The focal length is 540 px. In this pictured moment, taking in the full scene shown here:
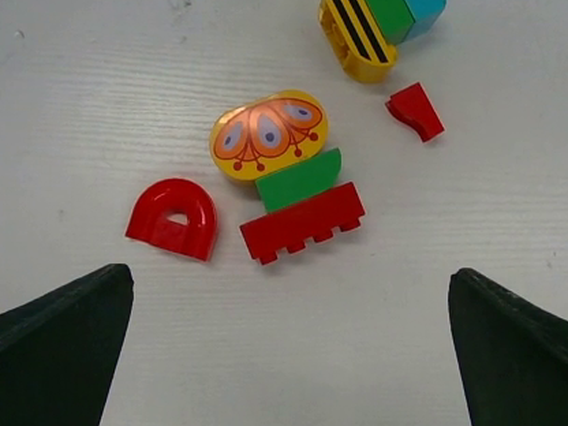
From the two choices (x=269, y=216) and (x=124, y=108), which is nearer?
(x=269, y=216)

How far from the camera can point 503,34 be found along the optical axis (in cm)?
31.8

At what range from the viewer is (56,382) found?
0.350ft

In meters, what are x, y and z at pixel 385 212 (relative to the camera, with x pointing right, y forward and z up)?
(0.059, 0.308, 0.000)

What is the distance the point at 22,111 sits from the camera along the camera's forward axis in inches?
12.05

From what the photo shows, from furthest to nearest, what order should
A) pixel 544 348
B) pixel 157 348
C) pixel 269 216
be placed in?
pixel 157 348 > pixel 269 216 > pixel 544 348

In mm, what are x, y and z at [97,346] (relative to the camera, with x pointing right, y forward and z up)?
(-44, 128, -32)

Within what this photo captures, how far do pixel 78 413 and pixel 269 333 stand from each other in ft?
0.621

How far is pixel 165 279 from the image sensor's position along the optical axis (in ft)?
0.990

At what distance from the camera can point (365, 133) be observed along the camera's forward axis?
31.1 centimetres

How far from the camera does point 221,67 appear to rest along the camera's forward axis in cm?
31.1

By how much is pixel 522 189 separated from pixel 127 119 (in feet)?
0.768

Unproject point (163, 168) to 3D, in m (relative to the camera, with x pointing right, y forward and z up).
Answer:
(-0.068, 0.306, 0.025)

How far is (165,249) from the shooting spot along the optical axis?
28.6cm

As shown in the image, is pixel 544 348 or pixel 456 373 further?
pixel 456 373

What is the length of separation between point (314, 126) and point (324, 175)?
2.6cm

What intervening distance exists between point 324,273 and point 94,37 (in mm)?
189

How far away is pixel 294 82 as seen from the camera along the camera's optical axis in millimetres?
312

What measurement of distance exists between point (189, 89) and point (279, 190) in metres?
0.086

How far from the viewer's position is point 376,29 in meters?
0.284

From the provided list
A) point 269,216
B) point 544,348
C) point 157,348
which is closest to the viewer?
point 544,348

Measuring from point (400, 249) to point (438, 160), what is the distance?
0.057 metres

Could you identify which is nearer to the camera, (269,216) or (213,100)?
(269,216)
